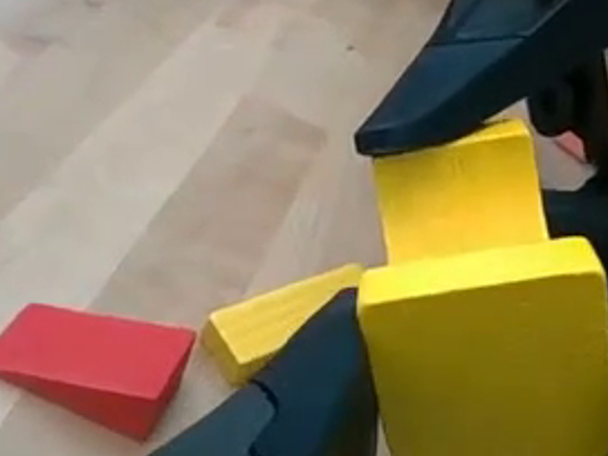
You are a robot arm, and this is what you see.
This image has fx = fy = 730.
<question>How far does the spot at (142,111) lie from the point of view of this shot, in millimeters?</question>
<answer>360</answer>
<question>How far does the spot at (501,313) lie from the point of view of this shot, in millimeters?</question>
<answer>84</answer>
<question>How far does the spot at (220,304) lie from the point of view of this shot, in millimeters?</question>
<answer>293</answer>
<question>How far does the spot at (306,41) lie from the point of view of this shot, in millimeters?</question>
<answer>451</answer>
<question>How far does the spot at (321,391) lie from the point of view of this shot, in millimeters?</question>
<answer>74</answer>
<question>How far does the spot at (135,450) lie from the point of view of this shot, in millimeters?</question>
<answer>243</answer>
